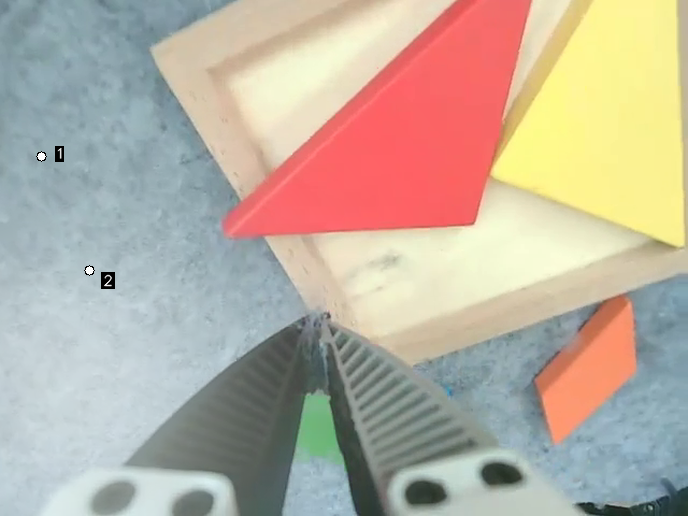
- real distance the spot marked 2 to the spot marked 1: 3.7 centimeters
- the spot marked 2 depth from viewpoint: 14.8 centimeters
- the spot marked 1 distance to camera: 12.7 centimeters
